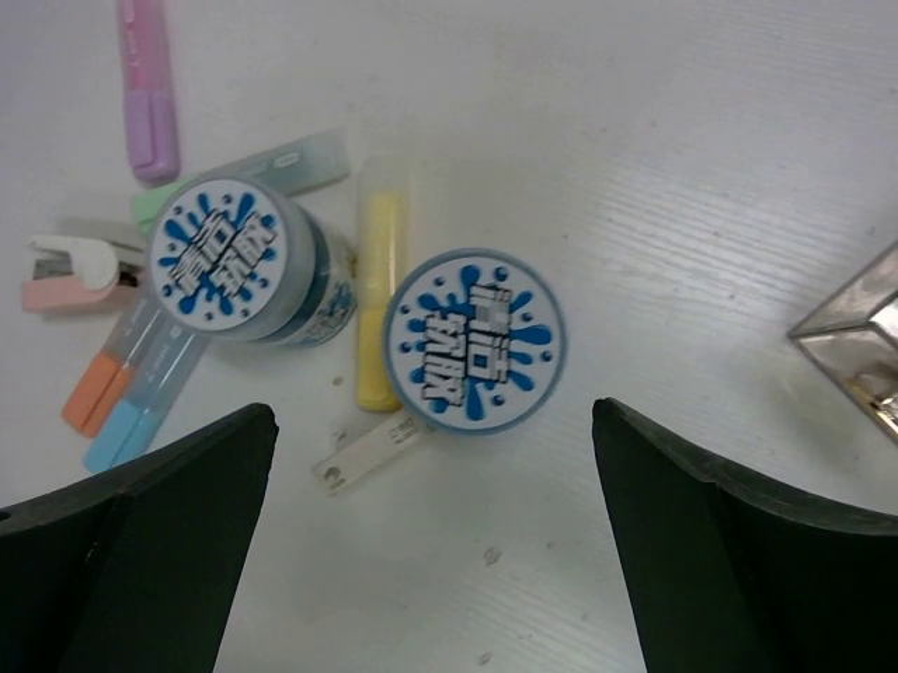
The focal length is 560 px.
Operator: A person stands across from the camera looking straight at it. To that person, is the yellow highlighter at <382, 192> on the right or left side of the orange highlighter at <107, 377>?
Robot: left
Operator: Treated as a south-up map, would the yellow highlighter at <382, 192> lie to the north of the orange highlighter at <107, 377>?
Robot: no
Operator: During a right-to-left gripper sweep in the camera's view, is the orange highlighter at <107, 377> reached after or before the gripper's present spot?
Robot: after
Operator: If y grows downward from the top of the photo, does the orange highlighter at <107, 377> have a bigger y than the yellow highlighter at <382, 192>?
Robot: yes
